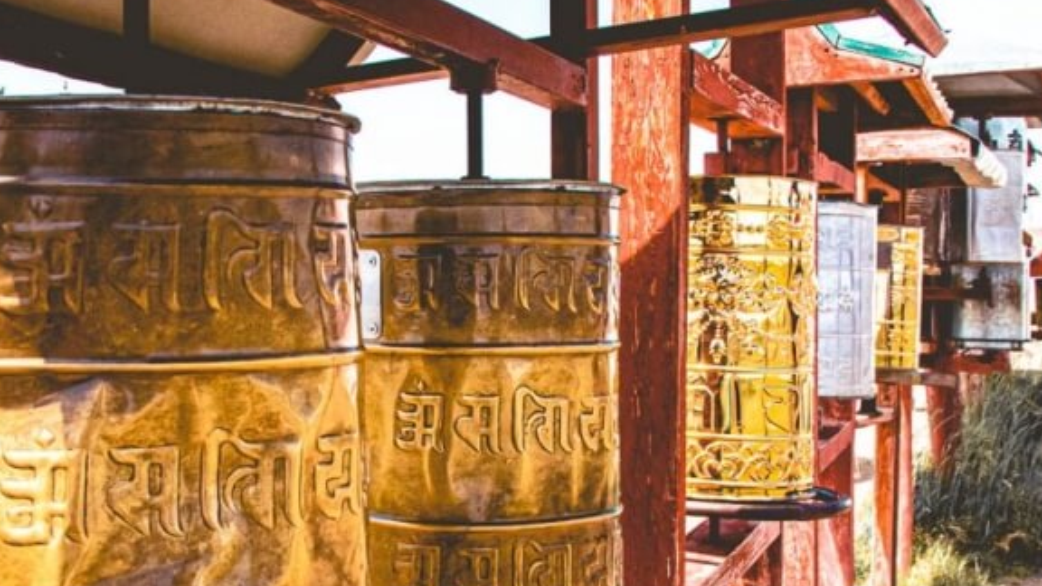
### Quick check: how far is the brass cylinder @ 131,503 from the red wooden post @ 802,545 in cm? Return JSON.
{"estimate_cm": 297}

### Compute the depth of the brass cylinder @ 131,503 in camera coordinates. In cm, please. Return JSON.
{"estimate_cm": 192}

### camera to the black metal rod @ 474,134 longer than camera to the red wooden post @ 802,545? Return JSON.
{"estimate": false}

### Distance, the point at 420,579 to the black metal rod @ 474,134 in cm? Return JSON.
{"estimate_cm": 55}

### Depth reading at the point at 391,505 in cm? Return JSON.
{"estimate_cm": 236}

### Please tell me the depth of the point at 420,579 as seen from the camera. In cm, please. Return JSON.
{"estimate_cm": 235}

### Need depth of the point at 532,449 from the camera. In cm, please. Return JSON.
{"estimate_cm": 235}

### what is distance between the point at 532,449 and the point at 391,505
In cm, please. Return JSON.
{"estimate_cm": 18}

